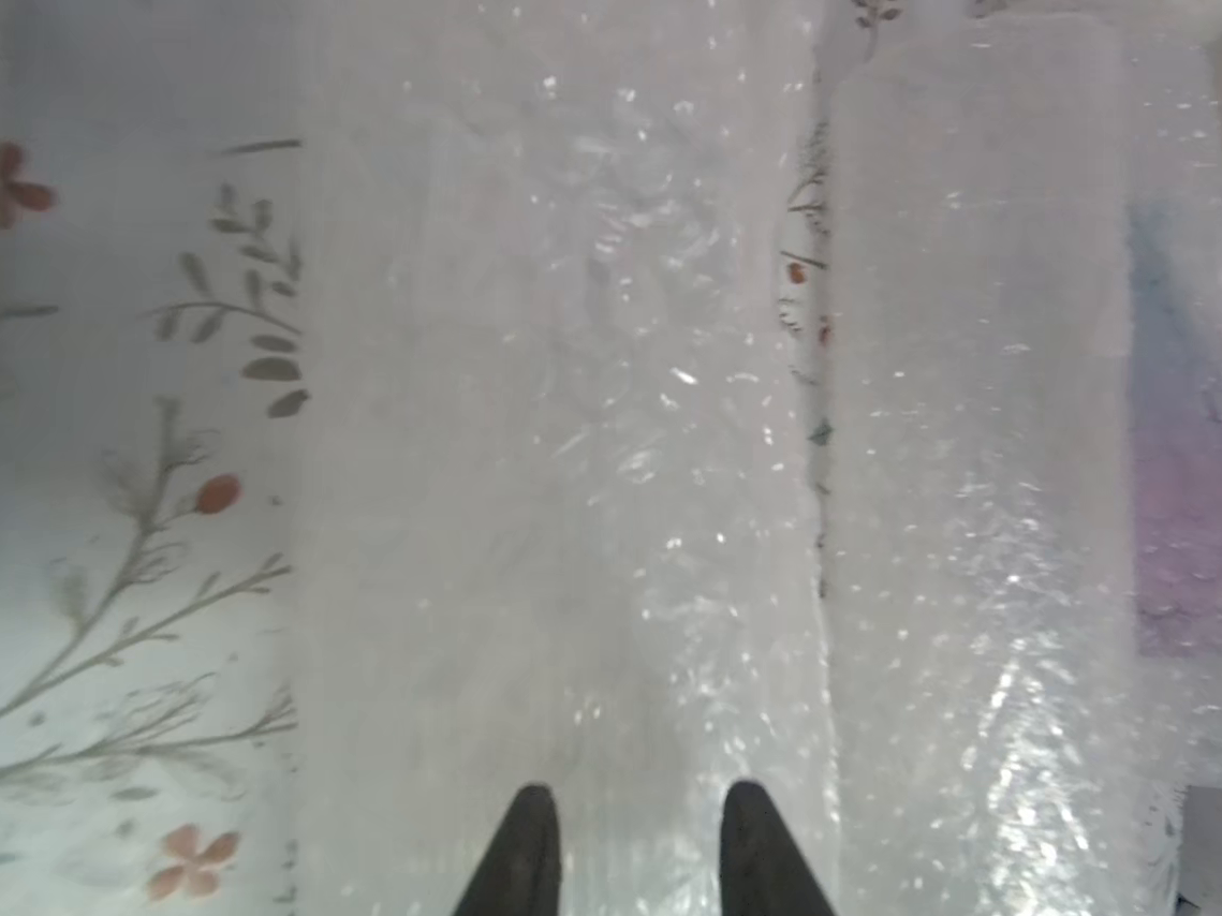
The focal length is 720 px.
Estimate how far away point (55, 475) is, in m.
0.12
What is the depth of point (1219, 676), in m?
0.22
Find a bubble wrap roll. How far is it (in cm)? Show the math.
Position in the image: (984, 683)
Endpoints: (831, 543), (1130, 535)
Apparent size = sqrt((1130 - 831)^2 + (543 - 535)^2) = 299 px
Real size: about 7.8 cm
Depth = focal length * real size / apparent size = 720 * 7.8 / 299 = 18.8 cm
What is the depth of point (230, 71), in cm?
12.5
